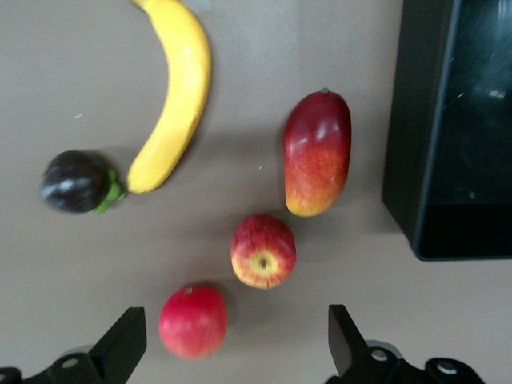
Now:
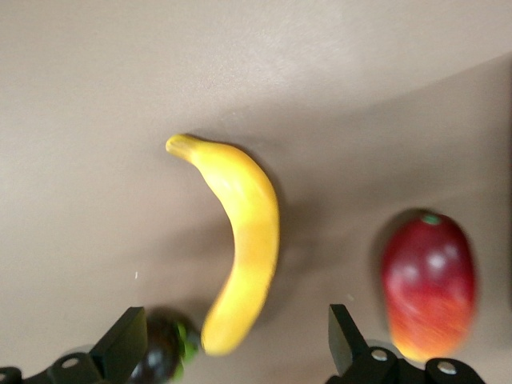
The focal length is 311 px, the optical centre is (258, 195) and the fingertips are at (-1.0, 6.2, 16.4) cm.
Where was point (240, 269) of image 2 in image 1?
[168, 110]
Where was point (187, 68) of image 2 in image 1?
out of view
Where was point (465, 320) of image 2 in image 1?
[336, 173]
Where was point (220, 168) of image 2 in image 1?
[167, 14]
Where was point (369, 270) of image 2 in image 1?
[278, 146]
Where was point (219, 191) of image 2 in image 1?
[163, 34]
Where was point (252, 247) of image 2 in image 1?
[182, 89]
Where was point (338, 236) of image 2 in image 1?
[258, 109]
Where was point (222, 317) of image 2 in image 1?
[147, 156]
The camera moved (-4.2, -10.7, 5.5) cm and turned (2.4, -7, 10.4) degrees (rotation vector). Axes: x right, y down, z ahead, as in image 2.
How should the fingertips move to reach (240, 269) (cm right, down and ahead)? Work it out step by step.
In image 1: (168, 110)
Lens distortion: small
Without the rotation = (168, 110) rotated by (-2.4, 7, -10.4) degrees = (196, 140)
Shift in y = 140 - 269 = -129 px
Pixels from centre = 140 - 195 = -55 px
Depth = (focal length * move down - pixels from centre * move ahead) / shift = (311 * (-10.7) - (-55) * 5.5) / (-129) = (-3327.7 - (-302.5)) / (-129) = -3025.2 / (-129) = 23.5 cm
Right of the camera = (x - centre x) * depth / focal length = (240 - 258) * 23.5 / 311 = -1.4 cm
Down from the camera = (y - centre y) * depth / focal length = (269 - 195) * 23.5 / 311 = 5.6 cm
From the fingertips = (right, down, depth) - fingertips = (-1.4, 5.6, 23.5) - (-1.0, 6.2, 16.4) = (-0.4, -0.6, 7.1) cm
Between the fingers? no
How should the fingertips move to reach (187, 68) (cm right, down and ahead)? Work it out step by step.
In image 1: out of view, so can't triangulate
Depth: about 22.0 cm
Right of the camera = (x - centre x) * depth / focal length = (187 - 258) * 22.0 / 311 = -5.0 cm
Down from the camera = (y - centre y) * depth / focal length = (68 - 195) * 22.0 / 311 = -9.0 cm
From the fingertips = (right, down, depth) - fingertips = (-5.0, -9.0, 22.0) - (-1.0, 6.2, 16.4) = (-4.0, -15.2, 5.6) cm
Between the fingers? no
